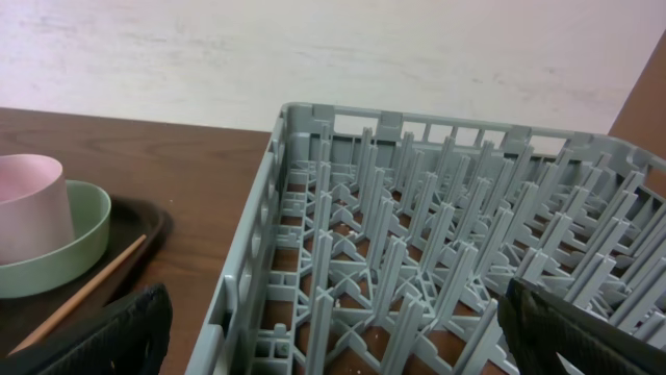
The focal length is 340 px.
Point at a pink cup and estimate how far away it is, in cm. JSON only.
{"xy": [35, 215], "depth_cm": 24.7}
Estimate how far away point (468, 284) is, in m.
0.312
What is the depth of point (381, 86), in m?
0.570
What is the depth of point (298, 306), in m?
0.274
